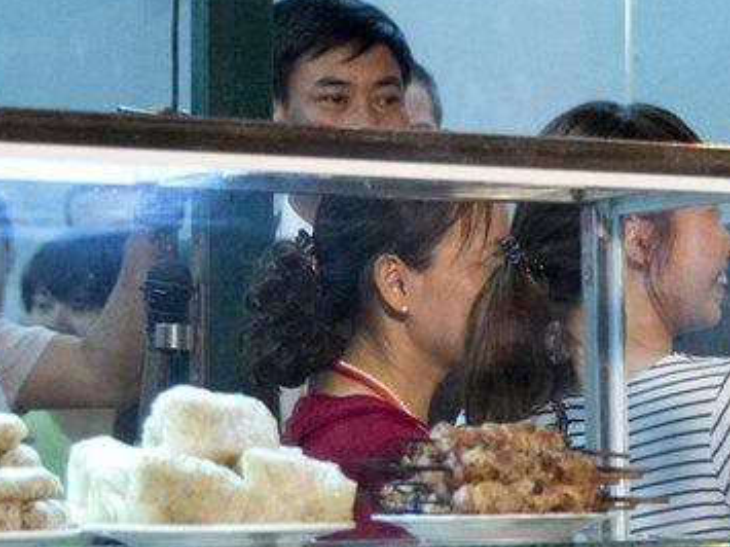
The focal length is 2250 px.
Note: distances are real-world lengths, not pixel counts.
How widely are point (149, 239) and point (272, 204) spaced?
75cm

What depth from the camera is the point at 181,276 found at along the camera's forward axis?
308cm

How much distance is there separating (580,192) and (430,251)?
0.17 metres

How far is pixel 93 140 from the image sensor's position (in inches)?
73.1

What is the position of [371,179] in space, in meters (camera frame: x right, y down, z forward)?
(0.01, -0.08, 2.04)

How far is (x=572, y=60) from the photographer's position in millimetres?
4295

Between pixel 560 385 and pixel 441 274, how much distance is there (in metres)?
0.18

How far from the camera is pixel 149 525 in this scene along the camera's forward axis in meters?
1.96

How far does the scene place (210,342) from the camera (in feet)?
11.7

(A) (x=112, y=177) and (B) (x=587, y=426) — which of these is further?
(B) (x=587, y=426)

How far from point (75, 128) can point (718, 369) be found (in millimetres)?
700

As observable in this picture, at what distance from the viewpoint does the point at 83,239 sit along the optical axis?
2.33 meters

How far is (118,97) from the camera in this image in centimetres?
369

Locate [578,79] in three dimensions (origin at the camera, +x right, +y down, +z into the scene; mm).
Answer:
(409, -372, 4294)

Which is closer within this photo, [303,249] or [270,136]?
[270,136]

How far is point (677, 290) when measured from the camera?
224 cm

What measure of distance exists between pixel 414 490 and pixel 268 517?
0.20 m

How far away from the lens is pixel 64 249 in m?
2.41

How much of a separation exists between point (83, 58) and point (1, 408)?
4.90 feet

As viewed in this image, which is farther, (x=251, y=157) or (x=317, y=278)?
(x=317, y=278)

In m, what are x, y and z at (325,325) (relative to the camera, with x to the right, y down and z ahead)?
(-0.04, 0.06, 2.42)
